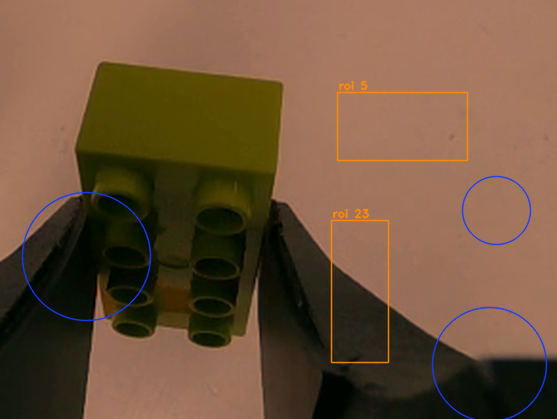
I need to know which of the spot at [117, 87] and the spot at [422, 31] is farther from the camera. spot at [422, 31]
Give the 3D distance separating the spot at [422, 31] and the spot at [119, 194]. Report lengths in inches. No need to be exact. 15
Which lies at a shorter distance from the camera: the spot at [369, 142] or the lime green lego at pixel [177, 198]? lime green lego at pixel [177, 198]
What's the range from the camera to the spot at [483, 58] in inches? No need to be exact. 19
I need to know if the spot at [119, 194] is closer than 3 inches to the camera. no
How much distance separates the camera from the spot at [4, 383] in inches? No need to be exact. 3
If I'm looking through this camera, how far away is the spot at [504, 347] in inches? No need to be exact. 18
